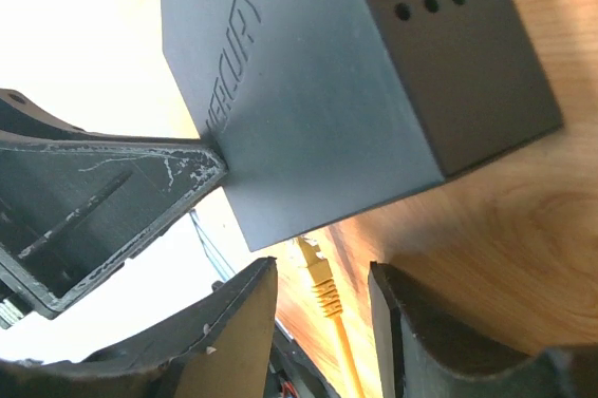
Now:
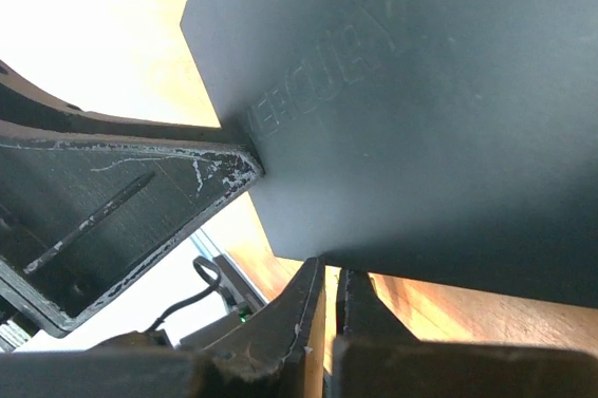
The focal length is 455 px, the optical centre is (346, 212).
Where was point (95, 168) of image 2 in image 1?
[84, 169]
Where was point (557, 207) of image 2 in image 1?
[351, 113]
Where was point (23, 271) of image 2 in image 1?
[18, 256]
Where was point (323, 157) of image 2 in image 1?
[251, 135]
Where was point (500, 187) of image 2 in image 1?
[326, 112]
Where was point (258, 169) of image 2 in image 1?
[221, 164]
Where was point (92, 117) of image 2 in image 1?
[91, 134]
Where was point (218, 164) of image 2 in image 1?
[186, 161]
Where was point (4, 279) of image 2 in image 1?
[2, 263]
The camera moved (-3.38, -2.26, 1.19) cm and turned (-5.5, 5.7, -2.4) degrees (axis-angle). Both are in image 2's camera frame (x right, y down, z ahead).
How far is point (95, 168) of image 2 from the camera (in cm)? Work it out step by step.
In image 1: (84, 169)
Lens distortion: small
Without the rotation = (84, 169) rotated by (5.5, -5.7, 2.4) degrees = (18, 107)
Parallax in x = 18 - 95 = -77 px
Pixels from centre = 18 - 346 = -328 px
Depth = (focal length · move right - pixels from centre · move ahead) / parallax = (455 · (-3.38) - (-328) · 1.19) / (-77) = (-1537.9 - (-390.32)) / (-77) = -1147.58 / (-77) = 14.9 cm
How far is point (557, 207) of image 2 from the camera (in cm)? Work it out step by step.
In image 1: (351, 113)
Lens distortion: small
Without the rotation = (351, 113) rotated by (5.5, -5.7, 2.4) degrees = (310, 65)
Parallax in x = 310 - 557 = -247 px
Pixels from centre = 310 - 346 = -36 px
Depth = (focal length · move right - pixels from centre · move ahead) / parallax = (455 · (-3.38) - (-36) · 1.19) / (-247) = (-1537.9 - (-42.84)) / (-247) = -1495.06 / (-247) = 6.1 cm
